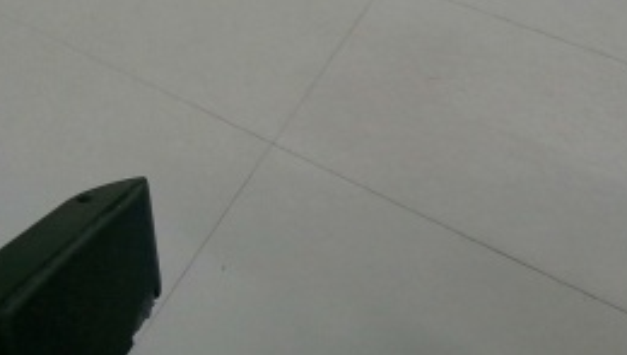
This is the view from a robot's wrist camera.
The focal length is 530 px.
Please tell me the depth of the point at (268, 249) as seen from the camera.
about 7.3 in
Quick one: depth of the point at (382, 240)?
about 7.1 in
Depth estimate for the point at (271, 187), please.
about 7.7 in
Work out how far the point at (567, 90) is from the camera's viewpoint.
about 7.6 in
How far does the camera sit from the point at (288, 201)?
about 7.5 in
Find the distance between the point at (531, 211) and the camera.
about 6.9 in
